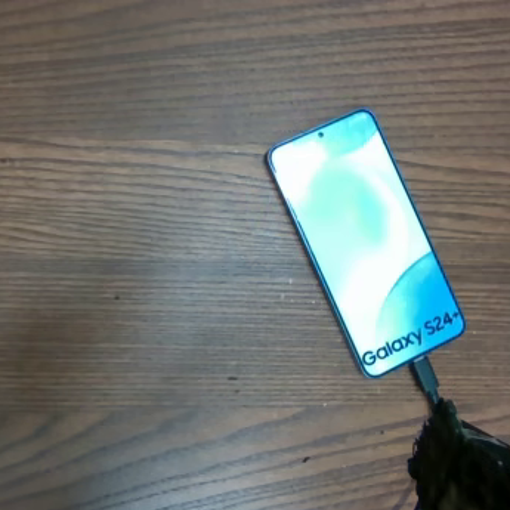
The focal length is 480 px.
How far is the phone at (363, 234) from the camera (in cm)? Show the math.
Real span ≈ 15.6 cm
Edges: (316, 129), (418, 357)
Span in the image = √((418 − 316)² + (357 − 129)²) = 250 px
Distance = focal length × real span ÷ span in the image = 480 × 15.6 ÷ 250 = 30.0 cm
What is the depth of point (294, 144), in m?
0.295
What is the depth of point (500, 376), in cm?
31.5
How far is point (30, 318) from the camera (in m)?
0.283
